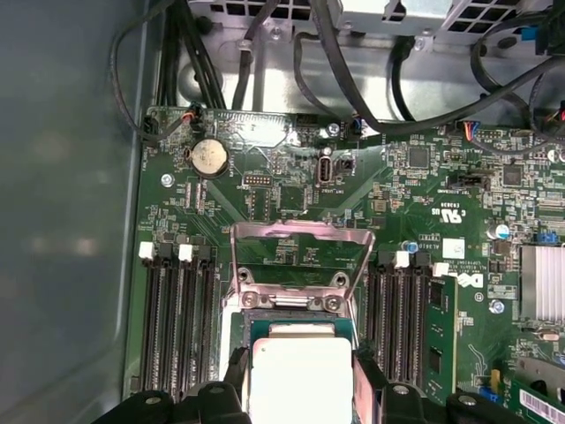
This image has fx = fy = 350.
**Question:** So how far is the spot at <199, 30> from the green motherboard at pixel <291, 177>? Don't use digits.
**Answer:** one hundred seventeen millimetres

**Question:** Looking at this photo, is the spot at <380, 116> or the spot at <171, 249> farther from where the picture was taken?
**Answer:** the spot at <380, 116>

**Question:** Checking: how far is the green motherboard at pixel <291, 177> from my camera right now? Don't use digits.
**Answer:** two hundred six millimetres

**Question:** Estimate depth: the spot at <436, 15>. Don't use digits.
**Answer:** one hundred thirty millimetres

